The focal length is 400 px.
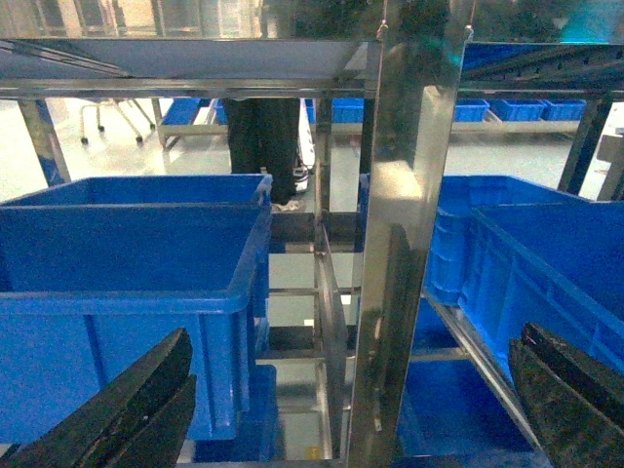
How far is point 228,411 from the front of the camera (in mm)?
397

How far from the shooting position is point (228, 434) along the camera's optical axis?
405 mm

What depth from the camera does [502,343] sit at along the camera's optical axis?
0.51m

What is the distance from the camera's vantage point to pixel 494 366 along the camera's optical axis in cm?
55.0

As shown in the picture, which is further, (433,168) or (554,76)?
(554,76)

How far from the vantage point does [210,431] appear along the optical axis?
1.307 ft

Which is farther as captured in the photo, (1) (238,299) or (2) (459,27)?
(1) (238,299)

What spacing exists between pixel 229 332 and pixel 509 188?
89.1 centimetres

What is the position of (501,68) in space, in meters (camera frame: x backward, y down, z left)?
(-0.464, -0.208, -0.213)

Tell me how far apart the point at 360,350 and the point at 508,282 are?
295 millimetres

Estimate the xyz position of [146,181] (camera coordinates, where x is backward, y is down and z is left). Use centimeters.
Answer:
(-96.2, -15.2, 42.6)

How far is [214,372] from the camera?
1.247 ft

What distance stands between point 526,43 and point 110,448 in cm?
22.9

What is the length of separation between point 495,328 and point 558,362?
1.598 ft

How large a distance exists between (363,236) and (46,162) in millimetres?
982

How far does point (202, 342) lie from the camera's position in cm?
35.8

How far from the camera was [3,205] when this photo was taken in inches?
27.64

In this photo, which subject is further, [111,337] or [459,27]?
[111,337]

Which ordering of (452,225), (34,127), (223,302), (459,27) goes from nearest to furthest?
(459,27) < (223,302) < (452,225) < (34,127)

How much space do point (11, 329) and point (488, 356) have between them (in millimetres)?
566

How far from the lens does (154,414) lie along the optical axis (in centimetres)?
8.0

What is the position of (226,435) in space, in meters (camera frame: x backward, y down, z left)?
(-0.405, 0.198, 0.097)

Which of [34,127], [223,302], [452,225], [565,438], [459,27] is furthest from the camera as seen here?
[34,127]
